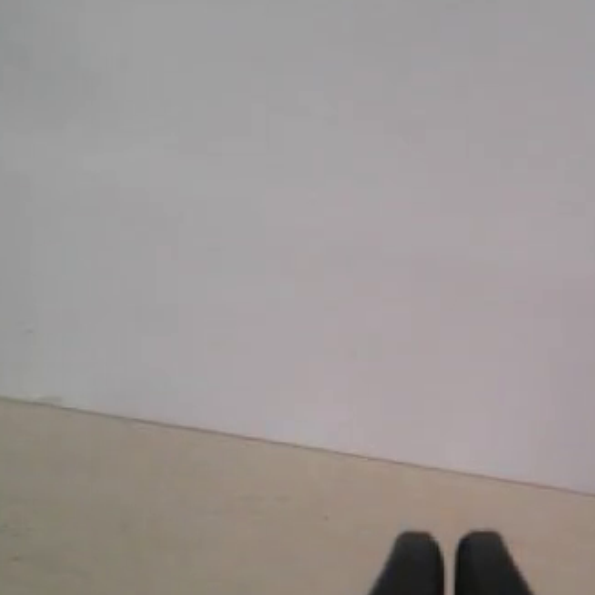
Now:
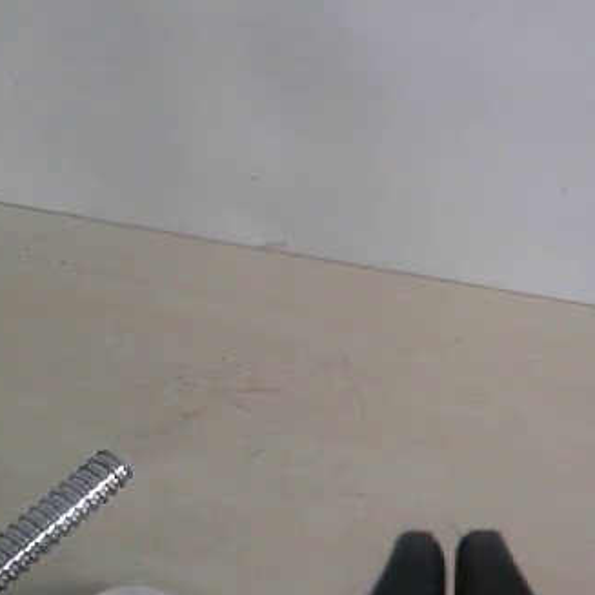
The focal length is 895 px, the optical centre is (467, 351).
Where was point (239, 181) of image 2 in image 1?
[14, 334]
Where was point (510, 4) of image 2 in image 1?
[299, 181]
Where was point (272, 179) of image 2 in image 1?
[51, 333]
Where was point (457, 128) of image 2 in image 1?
[249, 289]
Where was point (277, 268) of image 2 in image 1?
[53, 424]
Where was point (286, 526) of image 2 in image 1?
out of view
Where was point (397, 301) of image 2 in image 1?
[184, 457]
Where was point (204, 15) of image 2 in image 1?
out of view
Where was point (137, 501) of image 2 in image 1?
out of view
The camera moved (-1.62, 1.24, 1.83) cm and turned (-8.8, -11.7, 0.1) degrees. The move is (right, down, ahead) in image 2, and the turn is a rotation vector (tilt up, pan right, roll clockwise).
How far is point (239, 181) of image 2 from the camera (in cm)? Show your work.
Match in image 1: (14, 334)
Lens distortion: small
Without the rotation = (14, 334) rotated by (8.8, 11.7, -0.1) degrees = (220, 202)
Parallax in y = 202 - 181 = 21 px
Pixels from centre = 202 - 351 = -149 px
Depth = (focal length · move down - pixels from centre · move ahead) / parallax = (895 · 1.24 - (-149) · 1.83) / 21 = (1109.8 - (-272.67)) / 21 = 1382.47 / 21 = 65.8 cm
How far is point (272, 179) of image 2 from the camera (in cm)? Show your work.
Match in image 1: (51, 333)
Lens distortion: small
Without the rotation = (51, 333) rotated by (8.8, 11.7, -0.1) degrees = (253, 200)
Parallax in y = 200 - 179 = 21 px
Pixels from centre = 200 - 351 = -151 px
Depth = (focal length · move down - pixels from centre · move ahead) / parallax = (895 · 1.24 - (-151) · 1.83) / 21 = (1109.8 - (-276.33)) / 21 = 1386.13 / 21 = 66.0 cm
